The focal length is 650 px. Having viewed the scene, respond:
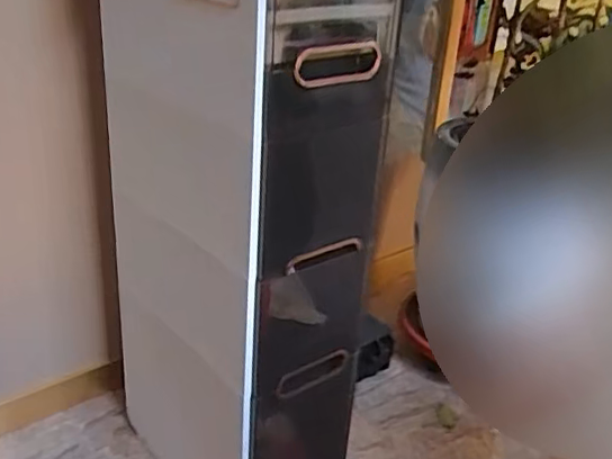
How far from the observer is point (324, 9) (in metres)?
0.73

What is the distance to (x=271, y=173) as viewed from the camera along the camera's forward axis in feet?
2.75

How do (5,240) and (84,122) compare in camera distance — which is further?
(5,240)

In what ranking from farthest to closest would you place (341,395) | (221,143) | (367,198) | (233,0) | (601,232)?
1. (601,232)
2. (341,395)
3. (367,198)
4. (221,143)
5. (233,0)

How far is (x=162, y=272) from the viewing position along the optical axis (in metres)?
1.03

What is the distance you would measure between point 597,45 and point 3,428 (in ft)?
4.65

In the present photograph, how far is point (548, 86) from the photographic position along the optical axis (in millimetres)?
1428

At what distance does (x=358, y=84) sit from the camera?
79.2 centimetres

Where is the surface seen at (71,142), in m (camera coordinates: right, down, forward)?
(-0.400, -0.149, 1.090)

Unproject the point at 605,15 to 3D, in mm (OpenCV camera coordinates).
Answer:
(620, -446, 1427)

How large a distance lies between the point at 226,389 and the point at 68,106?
536 mm

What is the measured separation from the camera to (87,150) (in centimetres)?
109.2

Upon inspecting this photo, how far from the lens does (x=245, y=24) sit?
0.80 metres

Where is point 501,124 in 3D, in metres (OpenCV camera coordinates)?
(0.428, -0.232, 1.492)

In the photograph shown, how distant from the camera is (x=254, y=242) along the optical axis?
789 mm

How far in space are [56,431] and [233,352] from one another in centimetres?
51.3

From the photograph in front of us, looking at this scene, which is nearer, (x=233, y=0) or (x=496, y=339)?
(x=233, y=0)

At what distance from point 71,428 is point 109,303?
27.3 cm

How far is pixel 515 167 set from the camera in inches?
60.97

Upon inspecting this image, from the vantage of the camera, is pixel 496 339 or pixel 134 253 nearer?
pixel 134 253

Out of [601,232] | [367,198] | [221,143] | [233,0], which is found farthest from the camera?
[601,232]

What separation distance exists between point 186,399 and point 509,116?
2.998ft

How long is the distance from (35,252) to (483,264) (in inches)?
41.60
